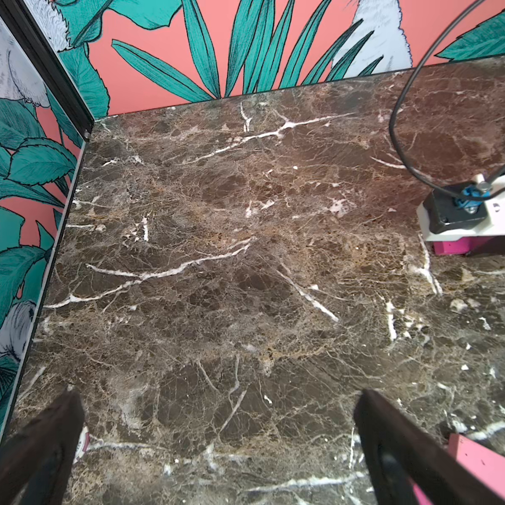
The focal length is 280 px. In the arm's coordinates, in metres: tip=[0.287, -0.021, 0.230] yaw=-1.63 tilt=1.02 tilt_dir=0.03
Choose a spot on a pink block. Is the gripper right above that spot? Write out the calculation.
Pink block: at (502, 472)
Going straight down, the gripper lands at: (249, 420)
Offset right in the picture ≈ 0.197 m
Offset up in the picture ≈ -0.034 m
Picture right, in the arm's axes = (cos(yaw), sin(yaw)) = (cos(-1.63), sin(-1.63)) = (-0.059, -0.998)
Picture up, in the arm's axes = (-sin(yaw), cos(yaw)) = (0.998, -0.059)
Move = offset right × picture right + offset up × picture up = 0.197 × (-0.059, -0.998) + (-0.034) × (0.998, -0.059) = (-0.046, -0.195) m
Target = tip + move = (0.287, -0.021) + (-0.046, -0.195) = (0.241, -0.216) m
Length of the move = √((-0.046)² + (-0.195)²) = 0.200 m
Lined up (within 0.02 m)? 0.200 ≥ 0.02, so no
